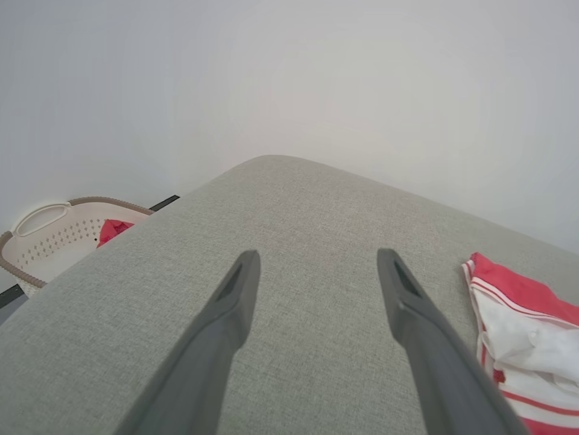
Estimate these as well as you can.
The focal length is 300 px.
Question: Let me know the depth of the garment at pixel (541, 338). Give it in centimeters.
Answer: ~20.8 cm.

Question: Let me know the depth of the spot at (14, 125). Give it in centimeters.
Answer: ~53.2 cm.

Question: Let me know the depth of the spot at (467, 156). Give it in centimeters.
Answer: ~59.0 cm.

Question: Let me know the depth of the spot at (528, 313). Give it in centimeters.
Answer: ~24.0 cm.

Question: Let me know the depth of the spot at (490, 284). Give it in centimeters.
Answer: ~26.5 cm.

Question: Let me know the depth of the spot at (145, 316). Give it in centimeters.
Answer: ~22.6 cm.

